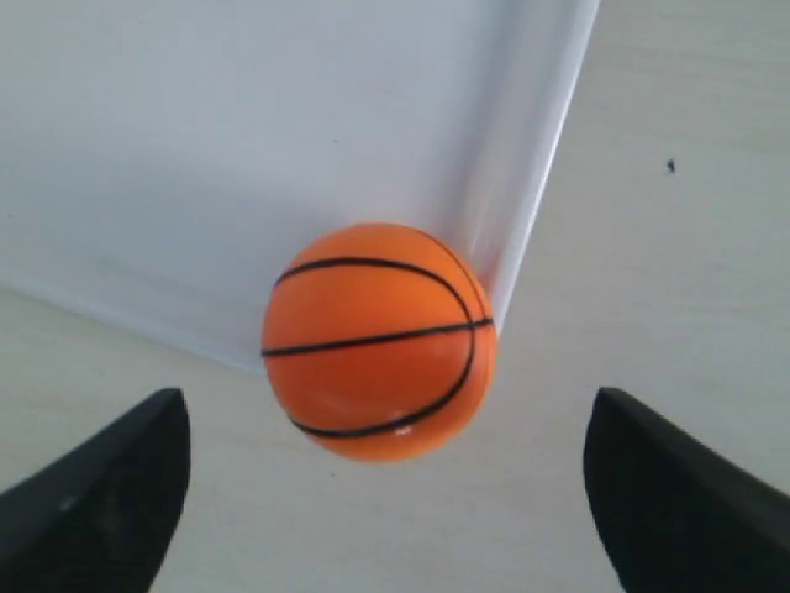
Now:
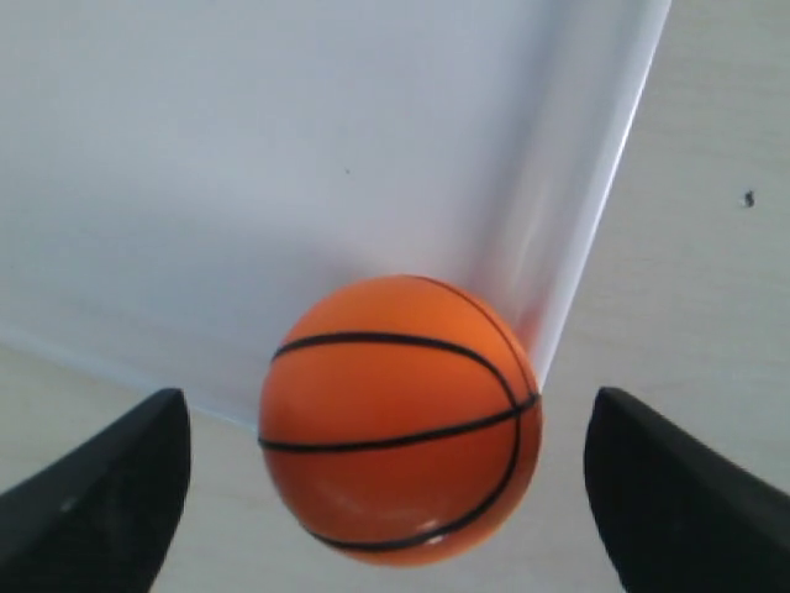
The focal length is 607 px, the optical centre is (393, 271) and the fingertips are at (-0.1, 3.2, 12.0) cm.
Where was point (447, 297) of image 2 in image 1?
[419, 237]
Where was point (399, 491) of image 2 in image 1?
[374, 383]
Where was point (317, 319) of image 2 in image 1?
[314, 251]
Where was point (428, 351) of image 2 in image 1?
[403, 273]
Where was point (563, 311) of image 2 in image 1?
[518, 263]
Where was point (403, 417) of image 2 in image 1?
[380, 323]
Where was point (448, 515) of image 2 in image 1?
[413, 407]
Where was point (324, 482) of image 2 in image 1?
[313, 377]
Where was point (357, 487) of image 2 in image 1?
[340, 380]
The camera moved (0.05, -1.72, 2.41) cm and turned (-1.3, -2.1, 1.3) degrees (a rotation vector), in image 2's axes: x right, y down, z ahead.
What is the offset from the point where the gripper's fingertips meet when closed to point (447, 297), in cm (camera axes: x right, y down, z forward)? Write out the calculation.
In image 1: (419, 237)
Lens distortion: small
Without the rotation = (419, 237) rotated by (1.3, 2.1, -1.3) degrees = (440, 222)
Parallax in y = 222 - 297 = -75 px
Pixels from centre = 222 - 271 = -49 px
Depth = (focal length * move down - pixels from centre * move ahead) / parallax = (607 * (-1.72) - (-49) * 2.41) / (-75) = (-1044.04 - (-118.09)) / (-75) = -925.95 / (-75) = 12.3 cm
Right of the camera = (x - centre x) * depth / focal length = (447 - 393) * 12.3 / 607 = 1.1 cm
Down from the camera = (y - centre y) * depth / focal length = (297 - 271) * 12.3 / 607 = 0.5 cm
From the fingertips = (right, down, depth) - fingertips = (1.1, 0.5, 12.3) - (-0.1, 3.2, 12.0) = (1.2, -2.7, 0.3) cm
Between the fingers? no
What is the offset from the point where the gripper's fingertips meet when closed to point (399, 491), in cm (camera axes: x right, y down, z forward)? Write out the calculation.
In image 1: (374, 383)
Lens distortion: small
Without the rotation = (374, 383) rotated by (1.3, 2.1, -1.3) degrees = (399, 369)
Parallax in y = 369 - 491 = -122 px
Pixels from centre = 369 - 271 = 98 px
Depth = (focal length * move down - pixels from centre * move ahead) / parallax = (607 * (-1.72) - 98 * 2.41) / (-122) = (-1044.04 - 236.18) / (-122) = -1280.22 / (-122) = 10.5 cm
Right of the camera = (x - centre x) * depth / focal length = (399 - 393) * 10.5 / 607 = 0.1 cm
Down from the camera = (y - centre y) * depth / focal length = (491 - 271) * 10.5 / 607 = 3.8 cm
From the fingertips = (right, down, depth) - fingertips = (0.1, 3.8, 10.5) - (-0.1, 3.2, 12.0) = (0.2, 0.6, -1.5) cm
Between the fingers? yes
